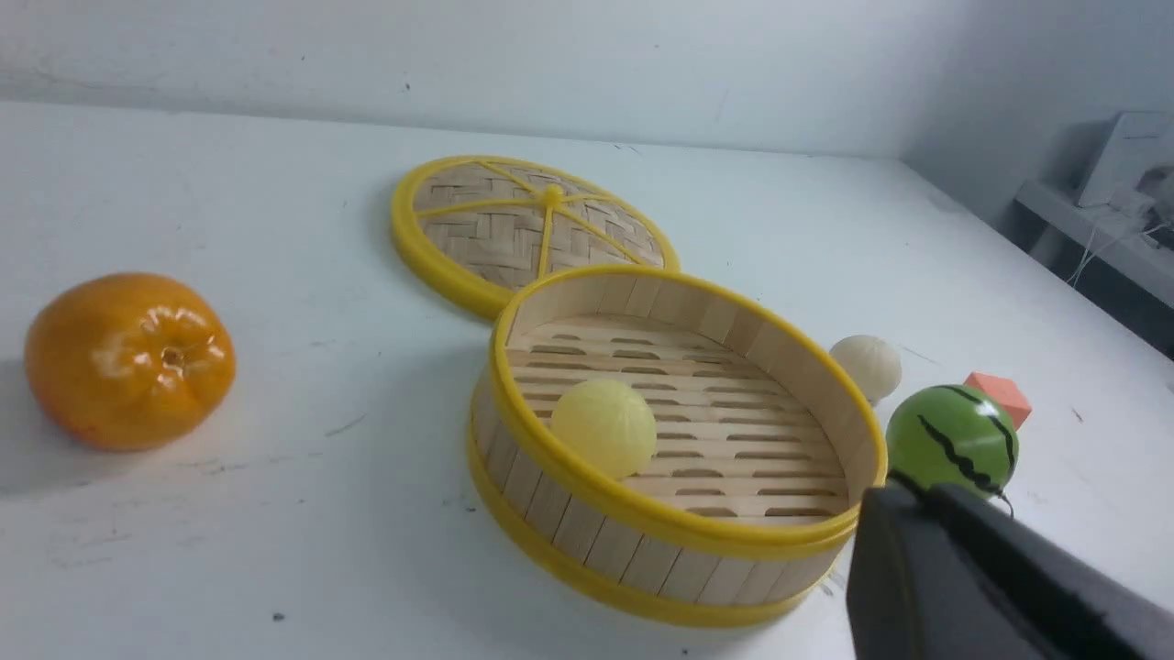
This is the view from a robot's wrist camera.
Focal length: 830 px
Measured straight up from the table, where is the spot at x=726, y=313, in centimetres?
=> 5.9 cm
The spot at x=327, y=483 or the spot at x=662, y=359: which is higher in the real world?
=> the spot at x=662, y=359
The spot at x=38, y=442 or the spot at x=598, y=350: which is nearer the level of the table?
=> the spot at x=38, y=442
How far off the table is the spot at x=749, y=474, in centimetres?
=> 3.2 cm
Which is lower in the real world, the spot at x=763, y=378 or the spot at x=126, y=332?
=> the spot at x=763, y=378
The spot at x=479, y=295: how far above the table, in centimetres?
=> 1.6 cm
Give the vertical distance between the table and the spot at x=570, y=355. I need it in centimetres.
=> 3.3 cm
